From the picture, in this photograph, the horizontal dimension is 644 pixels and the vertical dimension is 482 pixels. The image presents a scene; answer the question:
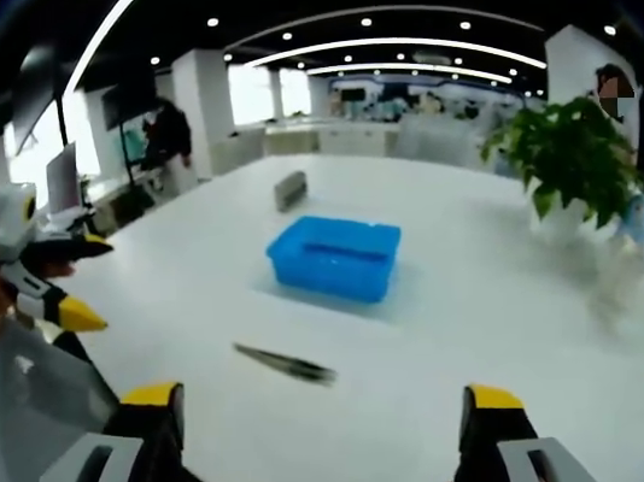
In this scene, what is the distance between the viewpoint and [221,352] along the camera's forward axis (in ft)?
0.85

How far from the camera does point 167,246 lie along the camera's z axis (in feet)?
1.65

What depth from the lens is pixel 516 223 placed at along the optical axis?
19.18 inches

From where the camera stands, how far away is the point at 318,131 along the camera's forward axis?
107.62 inches

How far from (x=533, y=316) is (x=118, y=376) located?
22.22 inches

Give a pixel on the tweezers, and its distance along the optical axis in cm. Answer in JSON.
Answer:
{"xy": [284, 366], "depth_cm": 24.2}

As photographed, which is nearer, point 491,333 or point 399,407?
point 399,407

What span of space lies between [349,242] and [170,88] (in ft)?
16.06

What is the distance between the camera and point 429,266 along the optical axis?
373 mm

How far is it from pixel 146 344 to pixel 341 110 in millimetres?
5155

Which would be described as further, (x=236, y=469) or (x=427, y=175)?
(x=427, y=175)

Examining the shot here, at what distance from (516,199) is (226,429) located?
891 millimetres

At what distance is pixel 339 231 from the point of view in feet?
1.36

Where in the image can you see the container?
(335, 256)

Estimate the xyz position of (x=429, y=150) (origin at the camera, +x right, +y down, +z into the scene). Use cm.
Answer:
(68.3, -59.1, 145.4)

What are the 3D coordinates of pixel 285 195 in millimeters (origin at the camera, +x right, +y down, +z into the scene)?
(-85, -105, 581)

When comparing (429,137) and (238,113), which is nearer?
(429,137)

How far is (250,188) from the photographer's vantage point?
0.80 metres

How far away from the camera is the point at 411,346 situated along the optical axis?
25.1 cm
